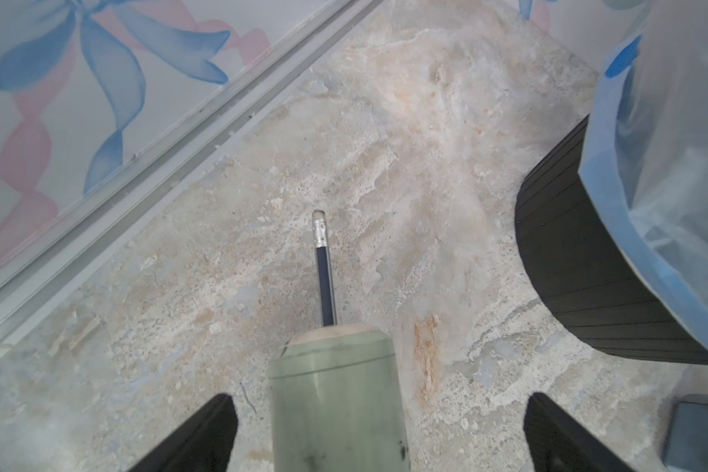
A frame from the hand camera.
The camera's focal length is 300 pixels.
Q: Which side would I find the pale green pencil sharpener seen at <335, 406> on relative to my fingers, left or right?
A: left
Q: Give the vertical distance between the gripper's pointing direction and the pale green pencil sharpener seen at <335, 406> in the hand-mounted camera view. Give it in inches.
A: down: 0.6 inches
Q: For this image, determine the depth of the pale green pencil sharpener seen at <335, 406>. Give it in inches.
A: 4.4 inches
